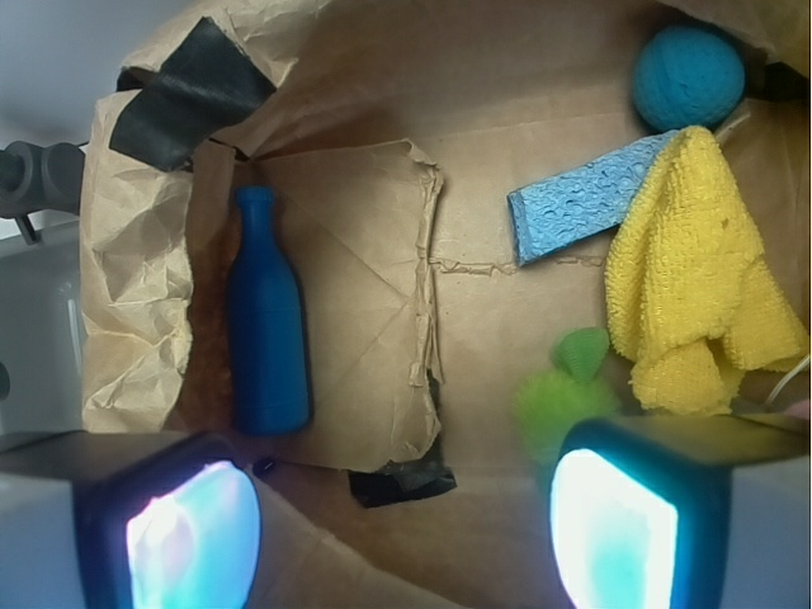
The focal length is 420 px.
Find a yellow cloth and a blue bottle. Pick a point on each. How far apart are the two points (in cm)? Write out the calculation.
Yellow cloth: pixel (698, 293), depth ≈ 12.3 cm
Blue bottle: pixel (267, 331), depth ≈ 18.3 cm
Gap in the image plane ≈ 14.9 cm
Depth gap = 18.3 - 12.3 = 6.0 cm
Total distance = √(gap in the image plane² + depth gap²) = √(14.9² + 6.0²) = 16.1 cm
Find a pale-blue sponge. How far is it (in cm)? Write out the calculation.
Location: (590, 197)
Edge pixels: (584, 165), (610, 228)
Size in pixels = √((610 - 584)² + (228 - 165)²) = 68 px
Actual size ≈ 2.5 cm
Depth = focal length × actual size / size in pixels = 420 × 2.5 / 68 = 15.4 cm
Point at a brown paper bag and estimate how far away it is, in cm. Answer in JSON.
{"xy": [132, 317], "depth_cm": 10.8}
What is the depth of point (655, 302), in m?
0.13
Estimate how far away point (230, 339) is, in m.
0.19
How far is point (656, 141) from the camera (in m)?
0.15
